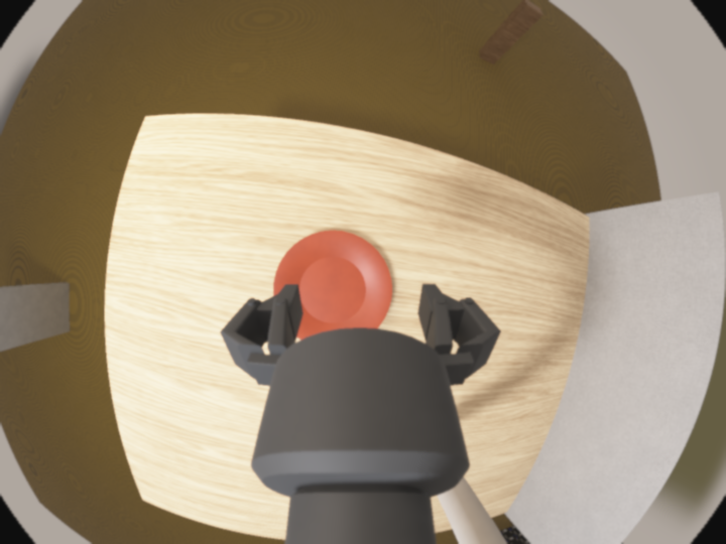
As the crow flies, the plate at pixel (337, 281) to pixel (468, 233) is 25.0 cm.
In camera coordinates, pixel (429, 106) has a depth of 132.4 cm.
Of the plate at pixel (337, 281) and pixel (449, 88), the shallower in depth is the plate at pixel (337, 281).
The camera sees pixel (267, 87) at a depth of 116.8 cm.
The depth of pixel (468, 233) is 45.1 cm.
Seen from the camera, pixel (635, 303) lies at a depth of 35.9 cm.
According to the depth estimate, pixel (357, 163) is 41.6 cm from the camera.
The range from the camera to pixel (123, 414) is 34.0 cm.
